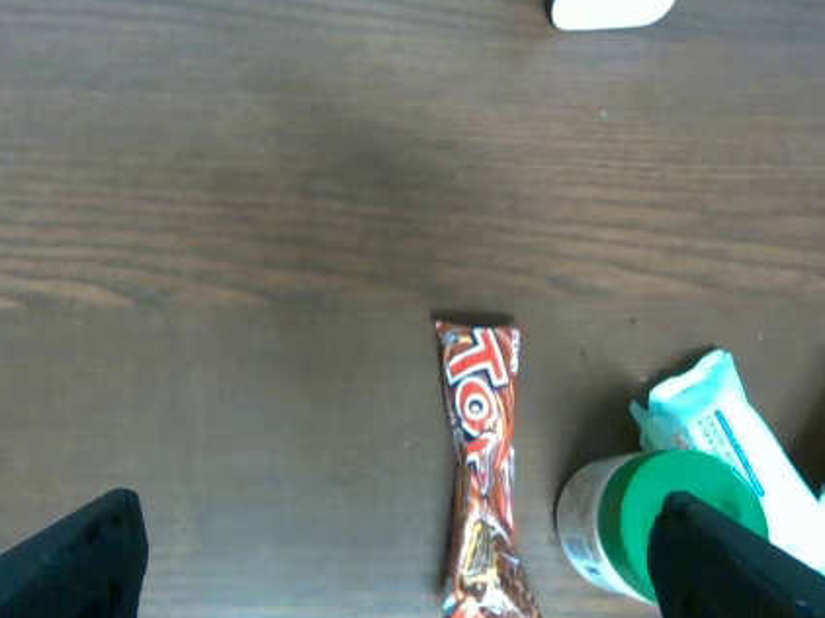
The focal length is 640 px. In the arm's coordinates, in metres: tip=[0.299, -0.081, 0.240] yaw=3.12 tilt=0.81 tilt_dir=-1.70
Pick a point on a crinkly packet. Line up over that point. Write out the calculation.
Crinkly packet: at (491, 617)
Going straight down, the gripper lands at: (336, 528)
Offset right in the image ≈ 0.072 m
Offset up in the image ≈ -0.038 m
Image right, in the arm's axes = (cos(yaw), sin(yaw)) = (cos(3.12), sin(3.12)) = (-1.000, 0.022)
Image up, in the arm's axes = (-sin(yaw), cos(yaw)) = (-0.022, -1.000)
Move = offset right × image right + offset up × image up = 0.072 × (-1.000, 0.022) + (-0.038) × (-0.022, -1.000) = (-0.071, 0.040) m
New position = tip + move = (0.299, -0.081) + (-0.071, 0.040) = (0.228, -0.041) m
Length of the move = √((-0.071)² + 0.040²) = 0.081 m
Lined up before the move (within 0.02 m)? 0.081 ≥ 0.02, so no
